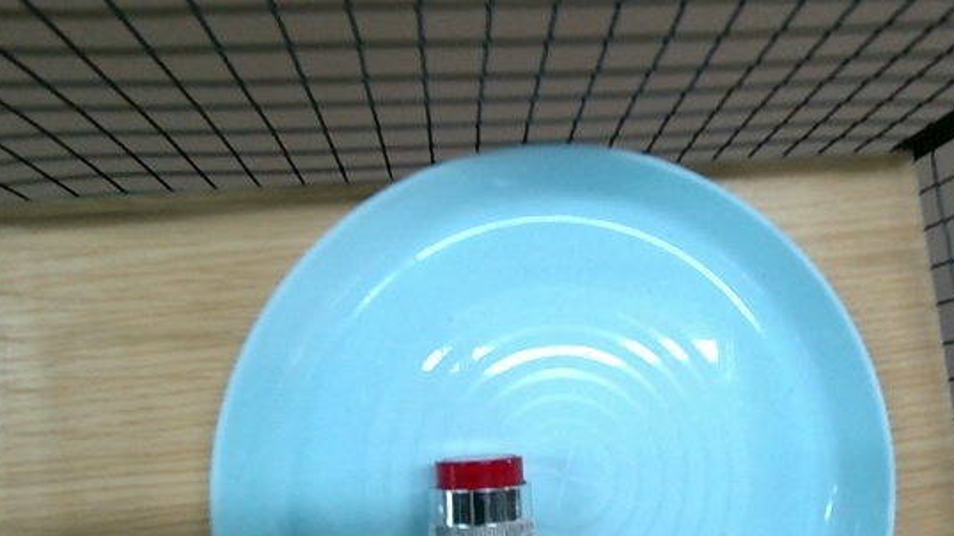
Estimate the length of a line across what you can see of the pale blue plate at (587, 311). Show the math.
Actual size ≈ 19.1 cm
Edges: (213, 464), (891, 464)
Size in the image = 891 − 213 = 678 px
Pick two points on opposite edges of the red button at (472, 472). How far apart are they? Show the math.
Actual size ≈ 2.2 cm
Edges: (436, 474), (521, 471)
Size in the image = √((521 − 436)² + (474 − 471)²) = 85 px
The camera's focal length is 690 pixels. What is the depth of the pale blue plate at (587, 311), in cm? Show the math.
Distance = focal length × actual size / size in the image = 690 × 19.1 / 678 = 19.4 cm
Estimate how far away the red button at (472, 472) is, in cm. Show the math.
Distance = focal length × actual size / size in the image = 690 × 2.2 / 85 = 17.9 cm
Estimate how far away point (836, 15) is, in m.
0.148
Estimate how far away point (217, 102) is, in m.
0.155
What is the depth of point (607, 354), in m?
0.203
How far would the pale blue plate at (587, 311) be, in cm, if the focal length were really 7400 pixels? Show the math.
Distance = focal length × actual size / size in the image = 7400 × 19.1 / 678 = 208.5 cm
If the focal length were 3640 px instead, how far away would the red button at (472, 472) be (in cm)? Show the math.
Distance = focal length × actual size / size in the image = 3640 × 2.2 / 85 = 94.2 cm
